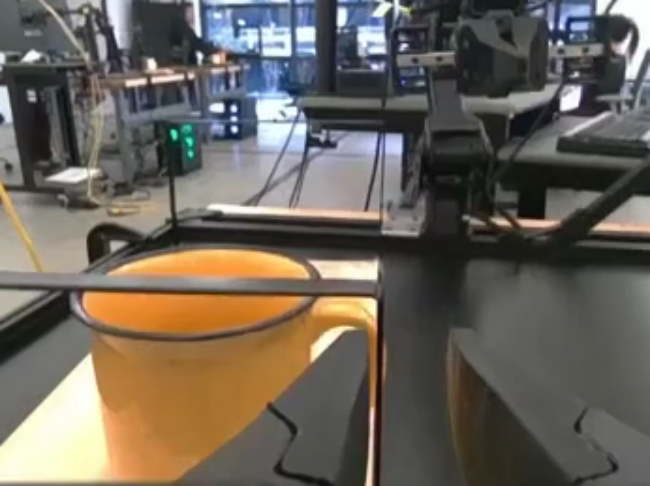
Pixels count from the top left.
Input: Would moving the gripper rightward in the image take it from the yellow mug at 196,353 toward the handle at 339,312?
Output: yes
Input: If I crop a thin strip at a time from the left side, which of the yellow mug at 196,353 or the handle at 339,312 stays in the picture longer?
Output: the handle
